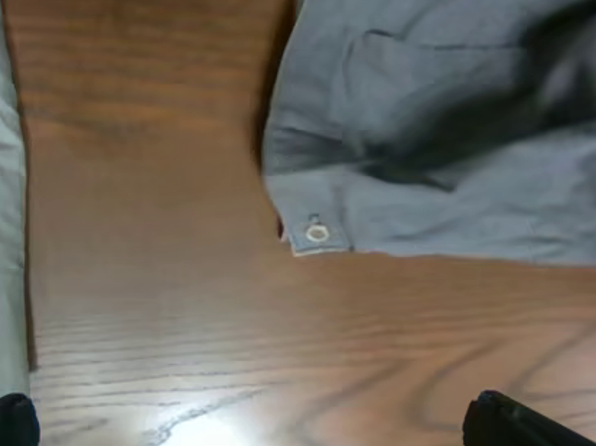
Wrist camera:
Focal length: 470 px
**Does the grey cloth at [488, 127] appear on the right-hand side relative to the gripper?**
Yep.

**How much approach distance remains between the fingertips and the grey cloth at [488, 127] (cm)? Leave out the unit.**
25.9

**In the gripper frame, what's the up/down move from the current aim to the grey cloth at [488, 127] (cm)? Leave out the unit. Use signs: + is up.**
0.7

